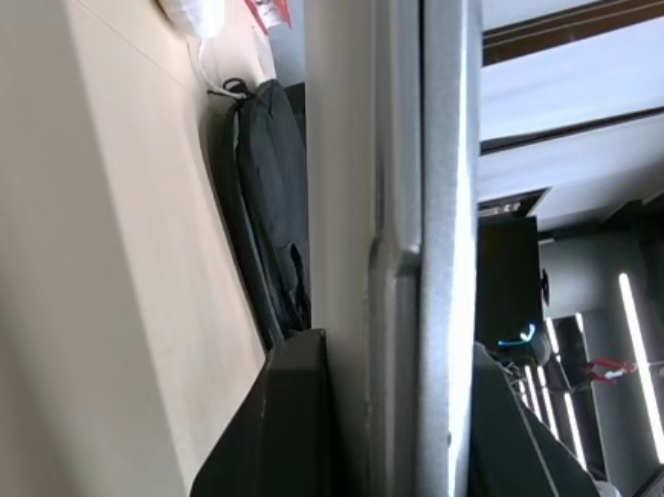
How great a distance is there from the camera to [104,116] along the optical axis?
29.7 cm

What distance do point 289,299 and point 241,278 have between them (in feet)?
0.18

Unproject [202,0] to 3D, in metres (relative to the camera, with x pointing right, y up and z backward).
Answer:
(-0.088, 0.167, -0.411)

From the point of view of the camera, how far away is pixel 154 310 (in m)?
0.29

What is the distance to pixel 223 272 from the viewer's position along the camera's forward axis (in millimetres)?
415

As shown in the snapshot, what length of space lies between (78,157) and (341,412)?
228 millimetres

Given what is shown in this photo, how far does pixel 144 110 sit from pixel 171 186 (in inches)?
1.83

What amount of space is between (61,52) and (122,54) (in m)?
0.07

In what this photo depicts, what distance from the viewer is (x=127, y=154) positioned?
0.31 meters

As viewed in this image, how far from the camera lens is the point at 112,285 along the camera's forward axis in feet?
0.83

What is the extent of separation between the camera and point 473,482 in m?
0.06

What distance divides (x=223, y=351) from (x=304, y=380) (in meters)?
0.31

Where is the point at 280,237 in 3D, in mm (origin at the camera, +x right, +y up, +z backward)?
(-42, 9, -478)

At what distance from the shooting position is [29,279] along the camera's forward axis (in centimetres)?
19.9

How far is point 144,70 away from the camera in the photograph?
369mm

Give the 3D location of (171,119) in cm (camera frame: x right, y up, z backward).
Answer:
(-10.5, 8.4, -39.4)

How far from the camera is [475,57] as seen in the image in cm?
6.0

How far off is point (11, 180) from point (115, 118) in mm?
110
